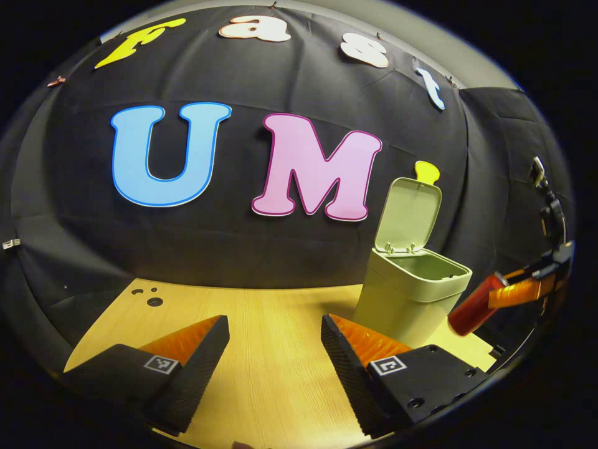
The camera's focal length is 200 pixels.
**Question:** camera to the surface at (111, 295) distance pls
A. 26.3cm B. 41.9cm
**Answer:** B

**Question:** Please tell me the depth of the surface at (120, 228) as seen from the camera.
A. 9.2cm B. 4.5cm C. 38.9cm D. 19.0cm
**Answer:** C

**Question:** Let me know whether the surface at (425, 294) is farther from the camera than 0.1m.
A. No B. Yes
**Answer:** B

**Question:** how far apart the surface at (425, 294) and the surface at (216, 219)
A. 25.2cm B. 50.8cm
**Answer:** B

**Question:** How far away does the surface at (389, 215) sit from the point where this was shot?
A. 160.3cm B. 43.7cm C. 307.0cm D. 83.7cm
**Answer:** B

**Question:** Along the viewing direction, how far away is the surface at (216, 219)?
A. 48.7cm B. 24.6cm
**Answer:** A

